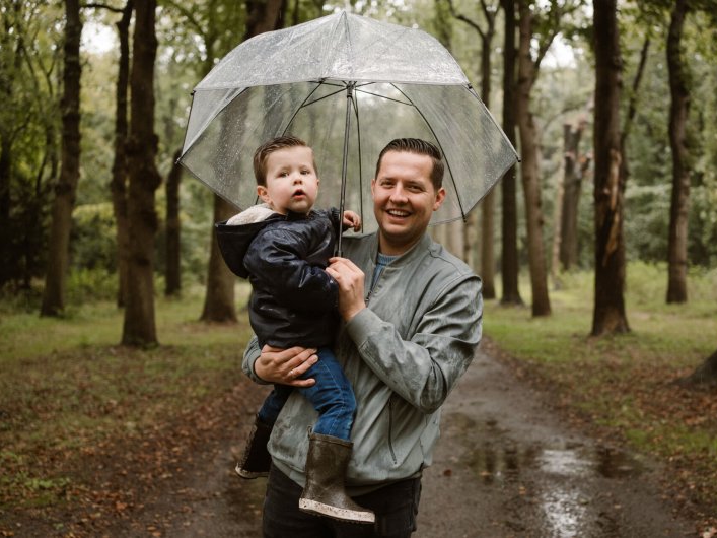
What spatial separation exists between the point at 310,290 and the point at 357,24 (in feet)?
4.17

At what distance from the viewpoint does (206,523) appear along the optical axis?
6.15m

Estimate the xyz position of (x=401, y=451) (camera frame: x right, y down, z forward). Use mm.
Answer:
(151, 645, 2825)

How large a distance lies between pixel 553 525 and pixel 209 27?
18.3 m

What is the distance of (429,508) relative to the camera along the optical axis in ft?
21.5

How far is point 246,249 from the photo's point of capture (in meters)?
3.04

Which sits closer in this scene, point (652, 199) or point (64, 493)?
point (64, 493)

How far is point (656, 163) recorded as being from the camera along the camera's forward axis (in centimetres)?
4326

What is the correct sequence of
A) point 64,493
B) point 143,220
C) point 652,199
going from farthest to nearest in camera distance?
point 652,199
point 143,220
point 64,493

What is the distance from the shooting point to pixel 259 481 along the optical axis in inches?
289

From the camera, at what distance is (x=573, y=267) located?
3795 centimetres

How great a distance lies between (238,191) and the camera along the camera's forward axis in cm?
390

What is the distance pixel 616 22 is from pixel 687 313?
371 inches

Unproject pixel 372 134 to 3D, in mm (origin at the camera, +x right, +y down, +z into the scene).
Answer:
(74, -703, 4168)

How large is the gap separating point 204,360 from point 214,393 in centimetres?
277

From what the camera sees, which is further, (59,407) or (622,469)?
(59,407)

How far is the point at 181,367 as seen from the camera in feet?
42.2

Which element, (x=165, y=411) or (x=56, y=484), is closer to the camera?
(x=56, y=484)

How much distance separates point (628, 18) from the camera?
24.5m

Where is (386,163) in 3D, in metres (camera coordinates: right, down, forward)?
(0.11, -0.39, 2.96)

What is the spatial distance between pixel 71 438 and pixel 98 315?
14890mm

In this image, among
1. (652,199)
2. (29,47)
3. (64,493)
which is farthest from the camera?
(652,199)

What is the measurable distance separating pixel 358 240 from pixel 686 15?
65.7 feet
